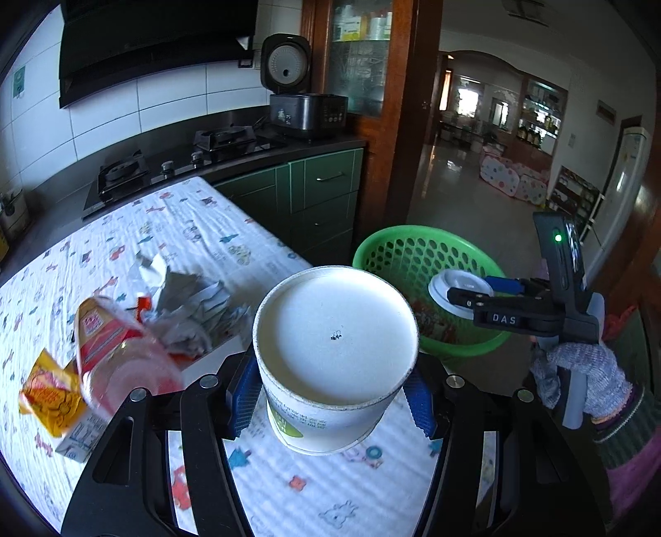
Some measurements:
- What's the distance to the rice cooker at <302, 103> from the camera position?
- 80.6 cm
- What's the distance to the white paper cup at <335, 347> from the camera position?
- 7.3 cm
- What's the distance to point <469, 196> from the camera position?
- 263.2 cm
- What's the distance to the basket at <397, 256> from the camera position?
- 47.1 cm
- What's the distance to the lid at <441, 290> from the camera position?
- 27.8 cm
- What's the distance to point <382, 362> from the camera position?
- 7.1 cm
